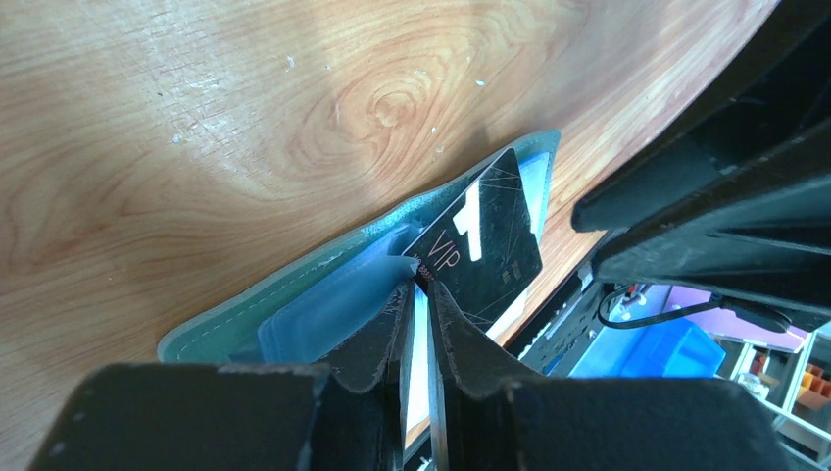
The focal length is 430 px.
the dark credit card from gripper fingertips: 2.5 cm
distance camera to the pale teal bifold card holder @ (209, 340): 10.0 cm
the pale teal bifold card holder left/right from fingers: Left by 4.9 cm
